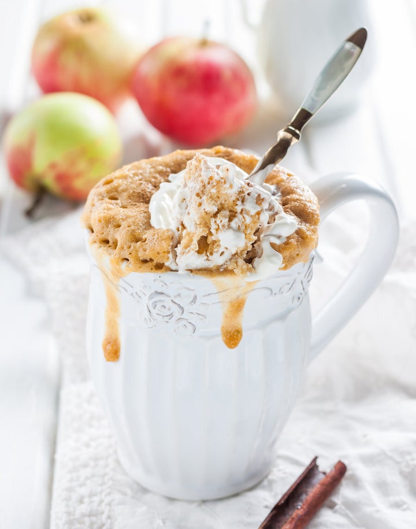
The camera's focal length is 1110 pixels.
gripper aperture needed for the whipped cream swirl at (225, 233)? 1.9 inches
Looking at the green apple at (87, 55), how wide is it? 2.5 inches
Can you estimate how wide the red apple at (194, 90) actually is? 2.8 inches
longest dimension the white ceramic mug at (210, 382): 5.3 inches
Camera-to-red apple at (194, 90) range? 24.4 inches
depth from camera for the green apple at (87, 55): 25.7 inches
